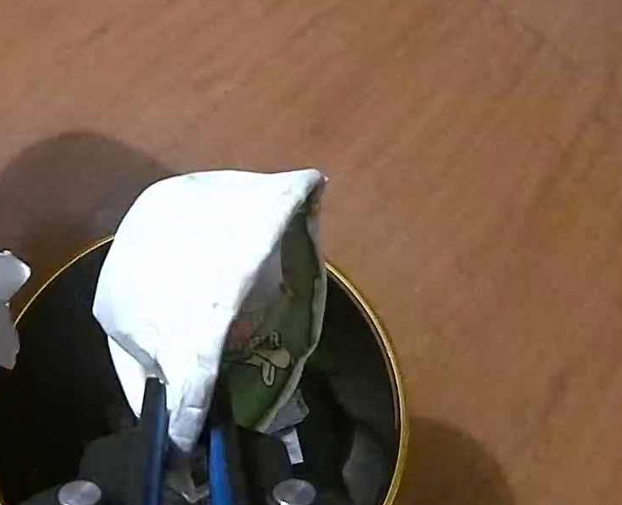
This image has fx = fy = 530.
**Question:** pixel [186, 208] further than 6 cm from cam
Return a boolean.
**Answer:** True

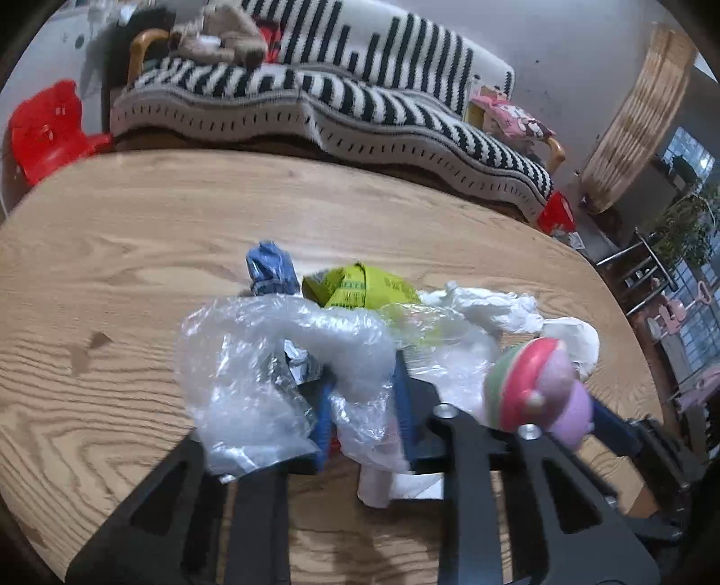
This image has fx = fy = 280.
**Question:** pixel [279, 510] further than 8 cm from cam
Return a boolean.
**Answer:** False

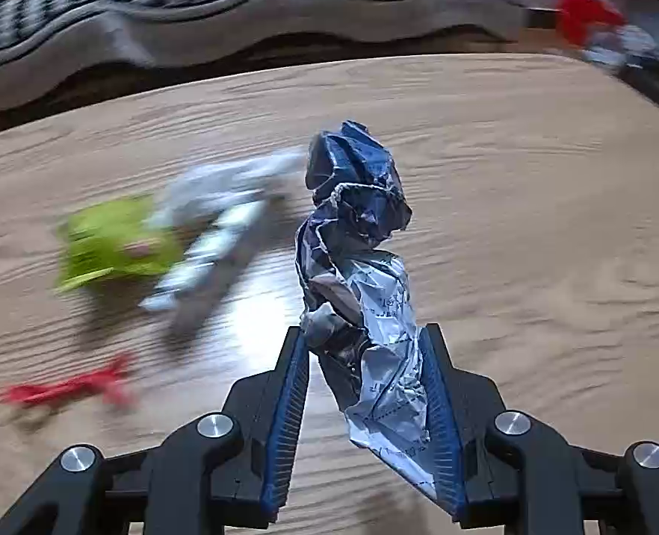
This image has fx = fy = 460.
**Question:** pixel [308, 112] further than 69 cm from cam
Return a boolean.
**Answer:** False

